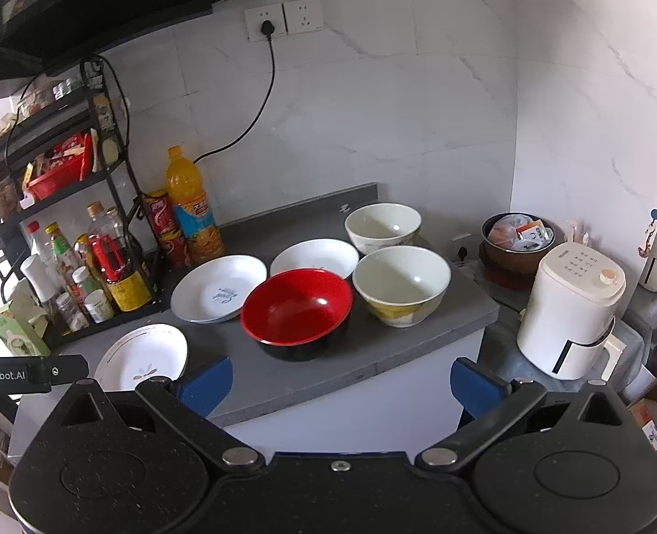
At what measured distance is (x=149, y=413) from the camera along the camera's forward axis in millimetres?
72

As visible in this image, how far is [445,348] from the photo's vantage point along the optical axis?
51.0 cm

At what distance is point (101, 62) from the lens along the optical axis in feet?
1.579

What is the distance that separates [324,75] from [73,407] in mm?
784

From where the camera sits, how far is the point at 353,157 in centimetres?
81.8

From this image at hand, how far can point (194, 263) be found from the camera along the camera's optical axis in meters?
0.759

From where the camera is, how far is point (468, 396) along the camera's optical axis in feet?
0.348

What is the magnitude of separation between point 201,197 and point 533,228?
2.823 ft

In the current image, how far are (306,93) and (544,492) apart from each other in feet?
2.603

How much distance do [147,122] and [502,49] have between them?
97.7cm

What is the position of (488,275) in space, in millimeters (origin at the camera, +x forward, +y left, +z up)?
(904, -466, -24)

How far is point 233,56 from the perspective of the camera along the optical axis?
1.979ft

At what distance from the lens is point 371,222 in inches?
27.50

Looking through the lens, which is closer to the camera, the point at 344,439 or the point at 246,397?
the point at 246,397

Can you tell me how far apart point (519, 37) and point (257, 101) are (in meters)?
0.810

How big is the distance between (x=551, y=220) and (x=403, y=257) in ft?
2.304

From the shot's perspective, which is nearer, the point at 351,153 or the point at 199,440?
the point at 199,440

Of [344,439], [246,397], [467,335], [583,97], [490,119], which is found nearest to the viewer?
[246,397]

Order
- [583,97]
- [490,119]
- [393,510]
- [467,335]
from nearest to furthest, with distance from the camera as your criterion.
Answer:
1. [393,510]
2. [467,335]
3. [583,97]
4. [490,119]

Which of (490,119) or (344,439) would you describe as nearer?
(344,439)

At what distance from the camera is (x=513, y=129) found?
3.005ft

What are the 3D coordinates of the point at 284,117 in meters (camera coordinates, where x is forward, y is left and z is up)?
(0.713, 0.103, 0.341)

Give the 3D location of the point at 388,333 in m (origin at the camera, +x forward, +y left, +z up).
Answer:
(0.500, -0.090, -0.101)
